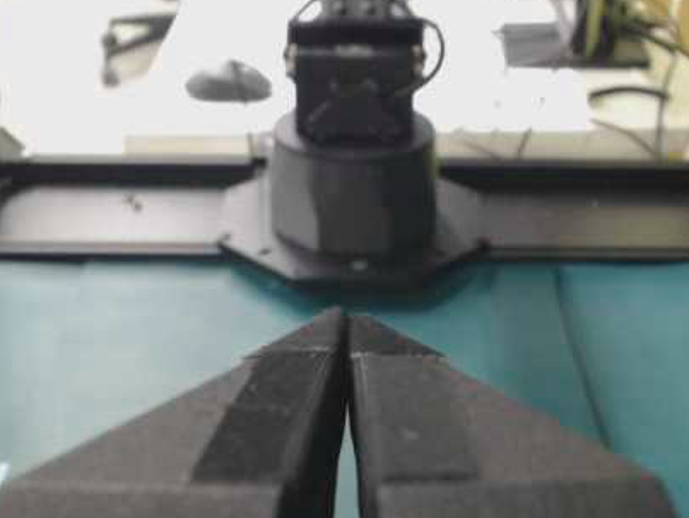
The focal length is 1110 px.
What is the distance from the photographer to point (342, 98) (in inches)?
28.30

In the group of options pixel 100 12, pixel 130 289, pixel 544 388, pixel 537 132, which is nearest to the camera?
pixel 544 388

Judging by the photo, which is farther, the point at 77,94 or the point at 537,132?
the point at 77,94

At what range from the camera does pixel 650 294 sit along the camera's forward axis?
0.78m

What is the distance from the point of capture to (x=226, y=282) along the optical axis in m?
0.79

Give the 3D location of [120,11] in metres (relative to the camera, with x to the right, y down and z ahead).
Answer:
(-0.601, -0.665, 3.023)

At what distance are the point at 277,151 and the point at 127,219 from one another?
0.571 feet

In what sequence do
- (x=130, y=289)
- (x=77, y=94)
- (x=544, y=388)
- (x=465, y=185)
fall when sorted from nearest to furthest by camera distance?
(x=544, y=388) < (x=130, y=289) < (x=465, y=185) < (x=77, y=94)

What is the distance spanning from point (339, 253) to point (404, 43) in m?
0.16

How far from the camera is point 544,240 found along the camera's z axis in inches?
33.72

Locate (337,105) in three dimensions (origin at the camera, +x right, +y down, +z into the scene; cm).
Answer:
(-0.4, -9.9, 72.3)

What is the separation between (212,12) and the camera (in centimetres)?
156.3

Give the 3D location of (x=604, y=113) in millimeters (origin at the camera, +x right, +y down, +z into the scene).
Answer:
(301, -168, 1291)

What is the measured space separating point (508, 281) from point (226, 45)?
0.75 metres

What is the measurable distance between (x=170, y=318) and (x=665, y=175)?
1.483ft

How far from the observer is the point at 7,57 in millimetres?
2637

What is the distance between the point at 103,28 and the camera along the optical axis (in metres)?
2.86

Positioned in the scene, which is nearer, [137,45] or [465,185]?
[465,185]

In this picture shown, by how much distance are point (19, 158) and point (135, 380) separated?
0.35 meters

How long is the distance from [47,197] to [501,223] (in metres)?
0.37

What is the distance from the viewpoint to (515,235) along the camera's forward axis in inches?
34.07

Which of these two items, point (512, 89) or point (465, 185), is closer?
point (465, 185)

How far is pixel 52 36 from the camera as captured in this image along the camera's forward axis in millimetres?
2791
